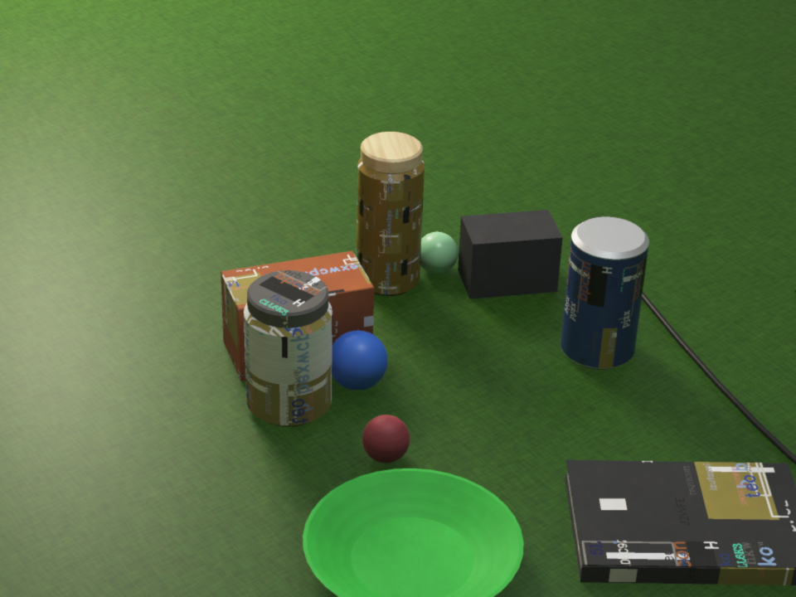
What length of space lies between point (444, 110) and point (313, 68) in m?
0.182

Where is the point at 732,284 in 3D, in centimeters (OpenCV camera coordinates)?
(31.9, -1.3, 156.6)

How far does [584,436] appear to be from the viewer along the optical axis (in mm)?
1366

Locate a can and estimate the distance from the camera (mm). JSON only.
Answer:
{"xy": [604, 293], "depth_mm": 1396}

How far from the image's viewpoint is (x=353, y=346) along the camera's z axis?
1381mm

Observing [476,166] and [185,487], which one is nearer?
[185,487]

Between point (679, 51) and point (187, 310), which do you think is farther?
point (679, 51)

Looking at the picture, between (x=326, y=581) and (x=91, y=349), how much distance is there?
0.380 metres

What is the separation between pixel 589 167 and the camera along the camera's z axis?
1749 millimetres

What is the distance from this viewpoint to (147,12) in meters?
2.047

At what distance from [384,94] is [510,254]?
0.429 metres

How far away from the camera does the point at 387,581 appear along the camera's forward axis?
3.970 ft

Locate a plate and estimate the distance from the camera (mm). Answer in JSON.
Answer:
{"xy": [412, 537], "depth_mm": 1251}

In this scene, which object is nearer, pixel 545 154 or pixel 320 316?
pixel 320 316

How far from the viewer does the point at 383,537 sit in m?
1.250

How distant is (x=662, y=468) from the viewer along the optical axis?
4.292ft

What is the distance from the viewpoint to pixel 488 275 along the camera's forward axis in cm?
152.2

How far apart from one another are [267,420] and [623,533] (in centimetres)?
31.2

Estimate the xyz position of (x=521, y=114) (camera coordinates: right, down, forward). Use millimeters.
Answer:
(138, -206, 1846)
